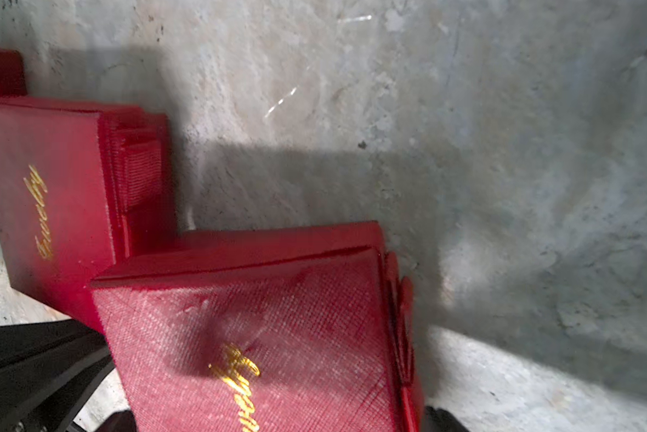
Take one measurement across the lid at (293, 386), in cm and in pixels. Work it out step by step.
Actual size ≈ 9.1 cm
Opposite edges: (127, 396), (416, 380)
Apparent size = √((416 - 127)² + (396 - 380)²) = 289 px
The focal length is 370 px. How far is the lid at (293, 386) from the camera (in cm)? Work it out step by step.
Depth = focal length · actual size / apparent size = 370 · 9.1 / 289 = 11.7 cm
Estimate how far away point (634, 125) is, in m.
0.082
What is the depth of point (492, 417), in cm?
11.7
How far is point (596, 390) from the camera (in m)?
0.100
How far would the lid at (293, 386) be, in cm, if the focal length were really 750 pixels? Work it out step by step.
Depth = focal length · actual size / apparent size = 750 · 9.1 / 289 = 23.6 cm
